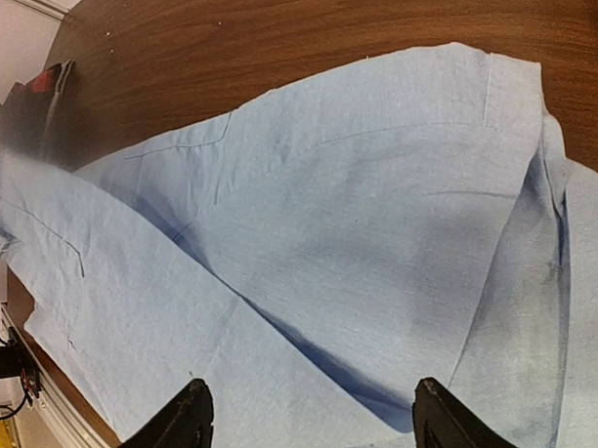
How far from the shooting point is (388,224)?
5.66 inches

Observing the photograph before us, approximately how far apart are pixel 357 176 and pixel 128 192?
7.92 inches

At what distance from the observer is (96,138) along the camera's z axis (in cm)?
33.0

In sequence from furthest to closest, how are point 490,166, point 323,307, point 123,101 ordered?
point 123,101 → point 323,307 → point 490,166

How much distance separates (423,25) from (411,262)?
13.9 cm

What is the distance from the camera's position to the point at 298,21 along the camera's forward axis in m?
0.207

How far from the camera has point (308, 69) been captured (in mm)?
199

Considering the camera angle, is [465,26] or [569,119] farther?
[465,26]

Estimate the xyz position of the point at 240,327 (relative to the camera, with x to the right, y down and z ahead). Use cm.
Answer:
(-3.4, 6.0, 18.5)

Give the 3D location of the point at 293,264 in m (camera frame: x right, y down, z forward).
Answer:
(-0.003, 0.021, 0.169)

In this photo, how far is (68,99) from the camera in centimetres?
40.4

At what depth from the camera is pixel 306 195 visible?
0.164 meters

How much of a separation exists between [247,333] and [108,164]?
0.215 meters

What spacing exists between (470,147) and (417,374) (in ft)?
0.348

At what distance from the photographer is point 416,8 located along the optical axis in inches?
6.54

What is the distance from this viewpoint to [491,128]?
11.4 cm

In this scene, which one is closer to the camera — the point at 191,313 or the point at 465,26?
the point at 465,26

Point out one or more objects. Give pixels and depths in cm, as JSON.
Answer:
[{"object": "cloth", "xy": [313, 235], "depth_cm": 16.3}]
